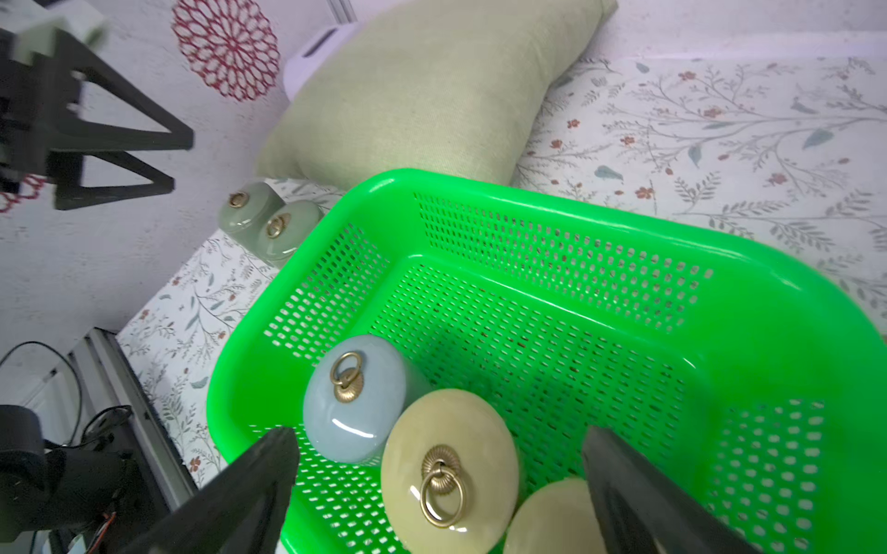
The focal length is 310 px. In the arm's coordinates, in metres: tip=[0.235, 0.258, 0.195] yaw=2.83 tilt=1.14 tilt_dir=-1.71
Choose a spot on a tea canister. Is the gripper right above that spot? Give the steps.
Tea canister: pixel (451, 468)
Spot straight below the gripper: (497, 479)
Offset right in the picture ≈ -0.022 m
Offset up in the picture ≈ 0.004 m
Picture right, in the arm's axes = (cos(yaw), sin(yaw)) = (cos(2.83), sin(2.83)) = (-0.952, 0.307)
Picture up, in the arm's axes = (-sin(yaw), cos(yaw)) = (-0.307, -0.952)
Move = offset right · picture right + offset up · picture up = -0.022 · (-0.952, 0.307) + 0.004 · (-0.307, -0.952) = (0.020, -0.011) m
Goal = tip + move = (0.235, 0.258) + (0.020, -0.011) = (0.255, 0.247) m
Length of the move = √(0.020² + (-0.011)²) = 0.023 m
Lined up (within 0.02 m)? 0.023 ≥ 0.02, so no
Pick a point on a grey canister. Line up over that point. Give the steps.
Grey canister: pixel (251, 206)
Spot straight below the gripper: (497, 479)
Offset right in the picture ≈ -0.287 m
Offset up in the picture ≈ 0.281 m
Picture right, in the arm's axes = (cos(yaw), sin(yaw)) = (cos(2.83), sin(2.83)) = (-0.952, 0.307)
Picture up, in the arm's axes = (-sin(yaw), cos(yaw)) = (-0.307, -0.952)
Move = offset right · picture right + offset up · picture up = -0.287 · (-0.952, 0.307) + 0.281 · (-0.307, -0.952) = (0.187, -0.356) m
Goal = tip + move = (0.235, 0.258) + (0.187, -0.356) = (0.422, -0.098) m
Length of the move = √(0.187² + (-0.356)²) = 0.402 m
Lined up before the move (within 0.02 m)? 0.402 ≥ 0.02, so no
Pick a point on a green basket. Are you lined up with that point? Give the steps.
Green basket: pixel (651, 328)
Spot straight below the gripper: (497, 479)
Offset right in the picture ≈ 0.119 m
Offset up in the picture ≈ 0.101 m
Picture right, in the arm's axes = (cos(yaw), sin(yaw)) = (cos(2.83), sin(2.83)) = (-0.952, 0.307)
Picture up, in the arm's axes = (-sin(yaw), cos(yaw)) = (-0.307, -0.952)
Move = offset right · picture right + offset up · picture up = 0.119 · (-0.952, 0.307) + 0.101 · (-0.307, -0.952) = (-0.144, -0.060) m
Goal = tip + move = (0.235, 0.258) + (-0.144, -0.060) = (0.091, 0.198) m
Length of the move = √((-0.144)² + (-0.060)²) = 0.156 m
Lined up (within 0.02 m)? 0.156 ≥ 0.02, so no
